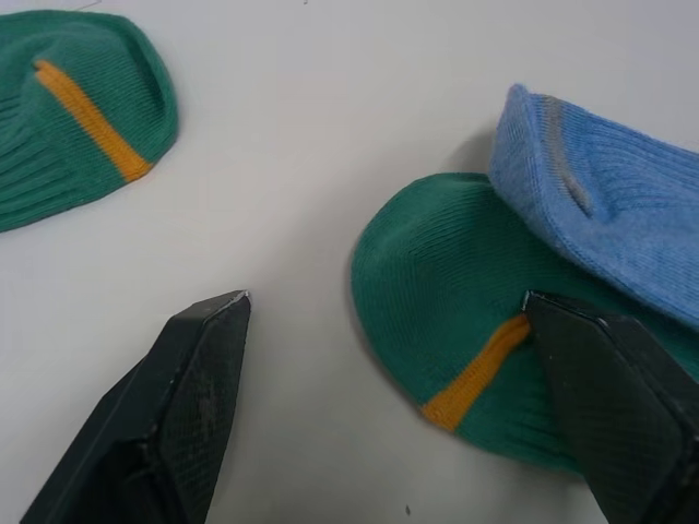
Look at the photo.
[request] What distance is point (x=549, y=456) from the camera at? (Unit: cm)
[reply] 8.9 centimetres
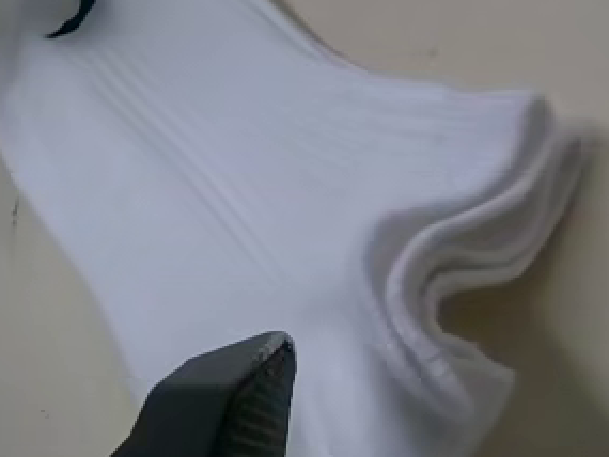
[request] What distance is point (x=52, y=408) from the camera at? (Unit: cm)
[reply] 22.7 centimetres
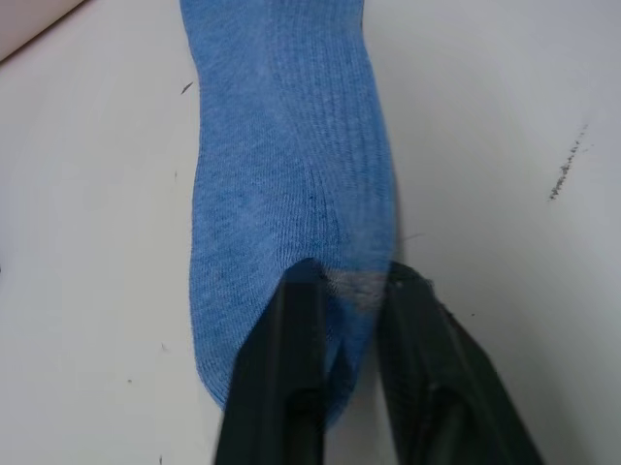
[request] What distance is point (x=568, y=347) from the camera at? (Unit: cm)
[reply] 8.5 centimetres
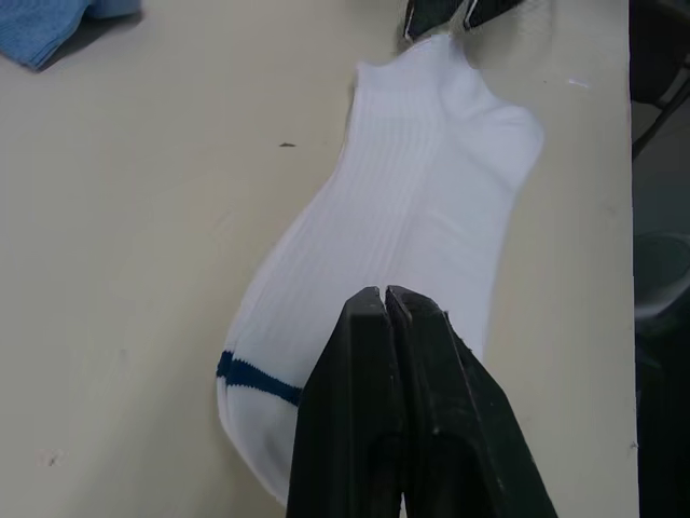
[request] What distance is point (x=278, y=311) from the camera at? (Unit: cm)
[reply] 12.4 centimetres
